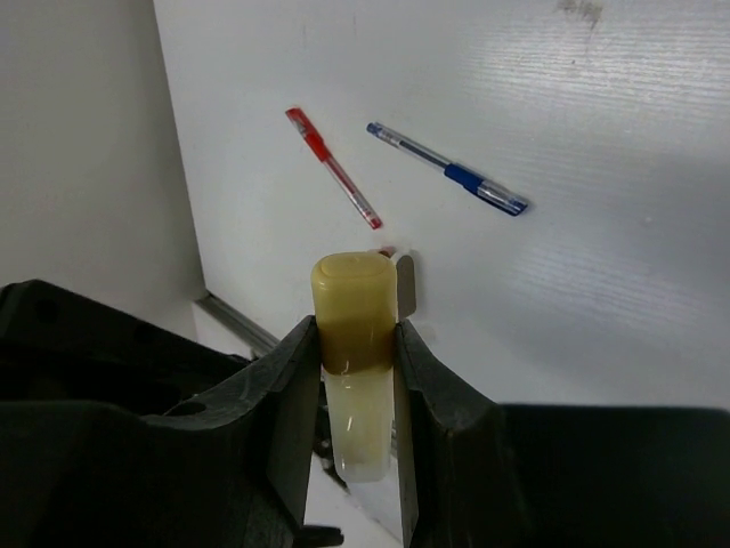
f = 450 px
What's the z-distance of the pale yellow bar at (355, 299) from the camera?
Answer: approximately 12.5 cm
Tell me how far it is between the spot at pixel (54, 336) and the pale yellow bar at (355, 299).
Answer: approximately 10.7 cm
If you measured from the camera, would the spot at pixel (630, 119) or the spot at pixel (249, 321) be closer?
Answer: the spot at pixel (630, 119)
